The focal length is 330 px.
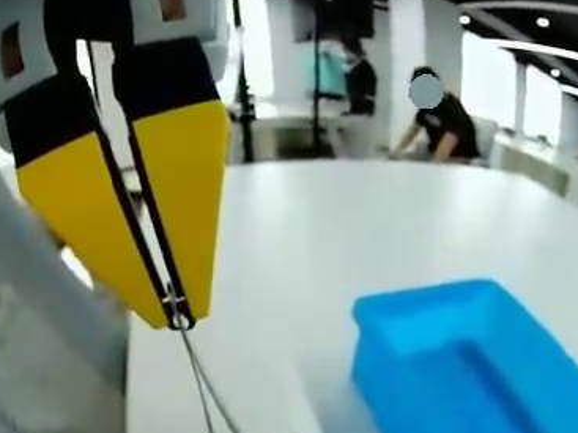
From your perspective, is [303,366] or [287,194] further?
[287,194]

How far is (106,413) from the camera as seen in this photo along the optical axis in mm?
158

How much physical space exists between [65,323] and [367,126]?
219.3cm

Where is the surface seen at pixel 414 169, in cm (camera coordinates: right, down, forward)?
(30.3, -12.7, 76.6)

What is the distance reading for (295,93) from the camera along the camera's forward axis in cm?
402.5

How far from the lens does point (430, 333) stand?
20.2 cm

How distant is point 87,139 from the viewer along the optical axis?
0.198 ft

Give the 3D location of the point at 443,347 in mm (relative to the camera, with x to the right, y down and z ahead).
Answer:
(115, 86, 209)

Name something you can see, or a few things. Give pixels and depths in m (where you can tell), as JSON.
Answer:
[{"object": "thin tweezers", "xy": [214, 422]}, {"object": "table", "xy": [364, 235], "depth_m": 0.390}]

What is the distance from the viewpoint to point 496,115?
170.41 inches

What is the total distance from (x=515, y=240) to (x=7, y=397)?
0.592 meters

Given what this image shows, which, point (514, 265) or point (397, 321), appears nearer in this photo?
point (397, 321)

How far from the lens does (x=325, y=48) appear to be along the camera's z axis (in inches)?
65.86

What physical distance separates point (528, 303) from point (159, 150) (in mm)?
359

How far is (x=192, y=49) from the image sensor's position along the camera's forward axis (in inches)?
2.81

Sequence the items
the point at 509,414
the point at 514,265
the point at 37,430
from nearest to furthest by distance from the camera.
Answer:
the point at 37,430, the point at 509,414, the point at 514,265

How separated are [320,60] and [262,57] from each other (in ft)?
7.984

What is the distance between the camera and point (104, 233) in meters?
0.060
